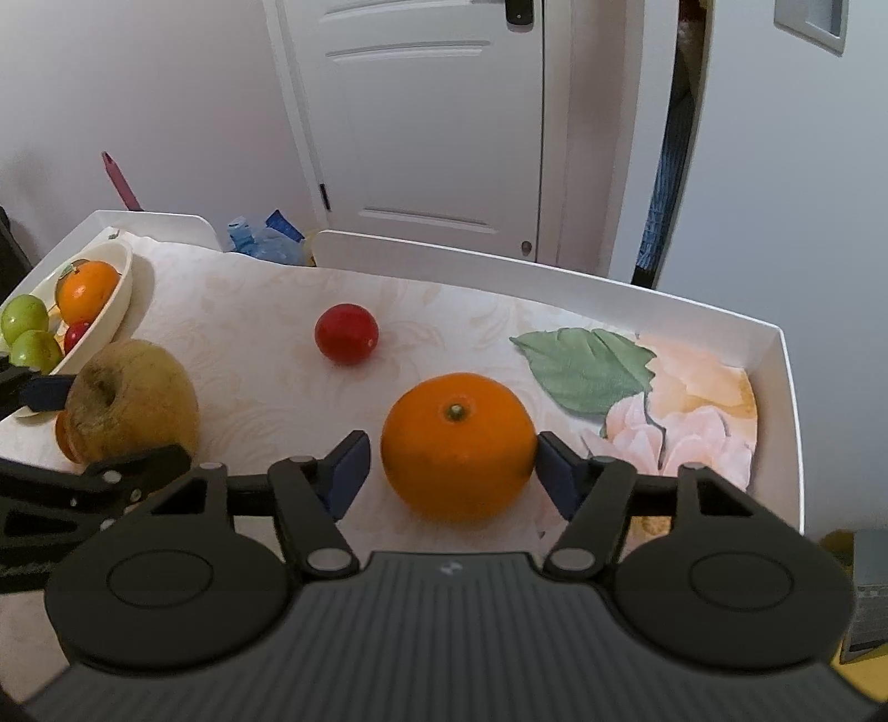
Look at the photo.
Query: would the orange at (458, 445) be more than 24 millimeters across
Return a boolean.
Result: true
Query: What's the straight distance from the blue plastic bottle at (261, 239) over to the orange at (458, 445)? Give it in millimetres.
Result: roughly 983 millimeters
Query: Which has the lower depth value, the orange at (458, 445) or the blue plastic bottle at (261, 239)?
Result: the orange
